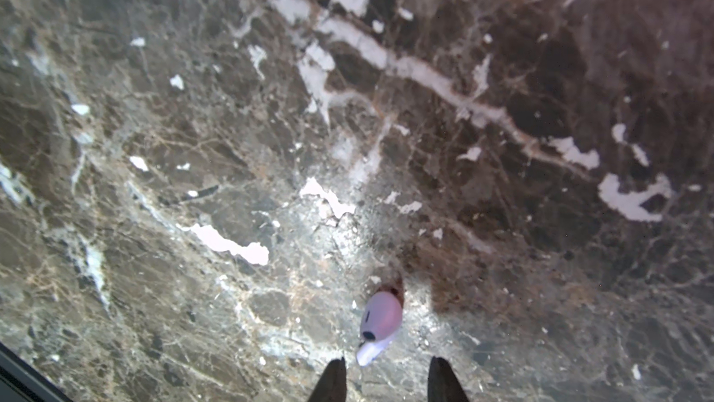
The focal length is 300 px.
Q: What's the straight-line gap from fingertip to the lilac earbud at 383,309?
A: around 18 millimeters
